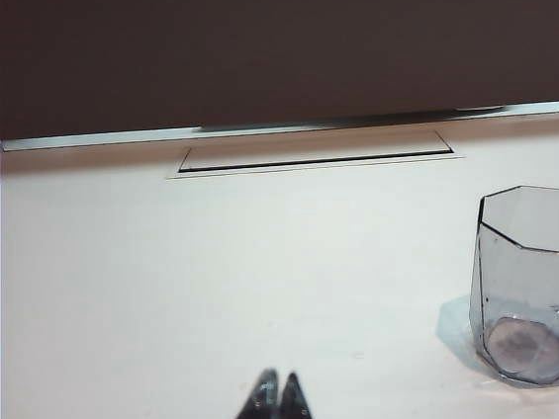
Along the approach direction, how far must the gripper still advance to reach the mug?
12.5 cm
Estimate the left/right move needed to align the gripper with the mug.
right by 12.9 cm
